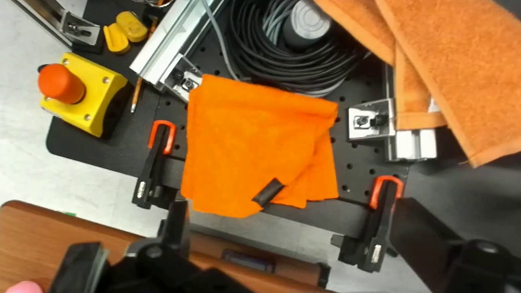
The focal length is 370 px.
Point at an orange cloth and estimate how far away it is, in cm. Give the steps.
Position in the image: (258, 126)
Opposite edges: (188, 143), (332, 155)
Size in the image = √((332 - 188)² + (155 - 143)²) = 144 px
Actual size ≈ 16.8 cm
Depth = focal length · actual size / size in the image = 370 · 16.8 / 144 = 43.2 cm
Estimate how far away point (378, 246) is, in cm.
38.4
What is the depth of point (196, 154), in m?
0.44
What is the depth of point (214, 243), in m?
1.16
